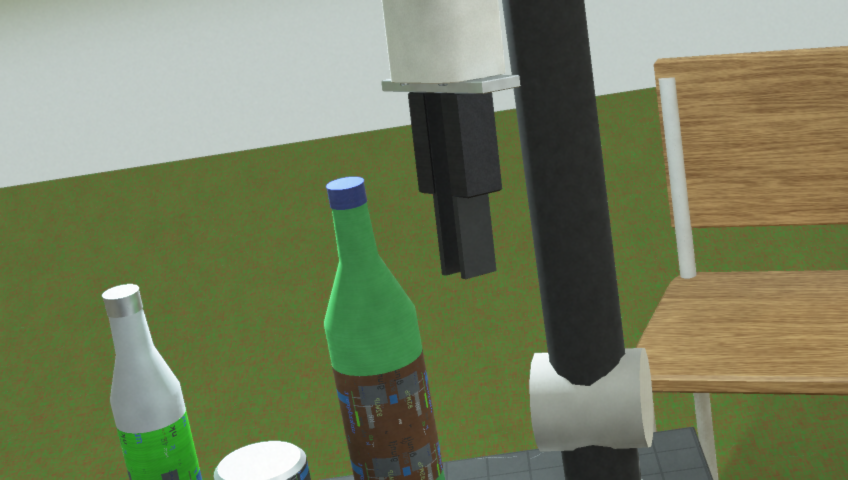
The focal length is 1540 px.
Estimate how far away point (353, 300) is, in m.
1.228
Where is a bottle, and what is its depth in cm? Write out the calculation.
Pixel: (146, 397)
Edge pixels: (111, 394), (175, 379)
Size in the image = sqrt((175 - 111)**2 + (394 - 379)**2) = 66 px
Physical size ~ 5.4 cm
Depth = focal length * physical size / size in the image = 1540 * 5.4 / 66 = 126.0 cm
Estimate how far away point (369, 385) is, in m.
1.241
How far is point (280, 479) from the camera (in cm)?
118.6
